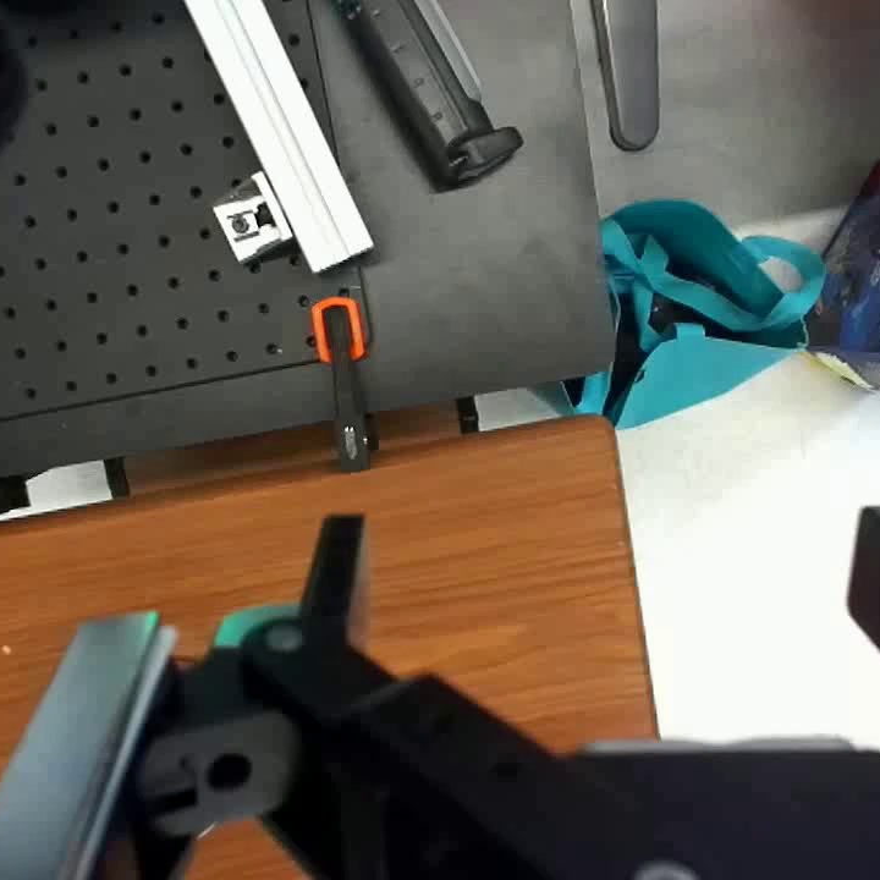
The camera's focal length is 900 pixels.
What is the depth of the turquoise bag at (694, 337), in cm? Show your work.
True span ≈ 22.3 cm
Edge pixels: (679, 410), (719, 221)
Apparent span = √((719 − 679)² + (410 − 221)²) = 193 px
Depth = focal length × true span / apparent span = 900 × 22.3 / 193 = 104.0 cm
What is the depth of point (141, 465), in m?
0.718
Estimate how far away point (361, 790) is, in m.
0.094
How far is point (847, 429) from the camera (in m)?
1.341
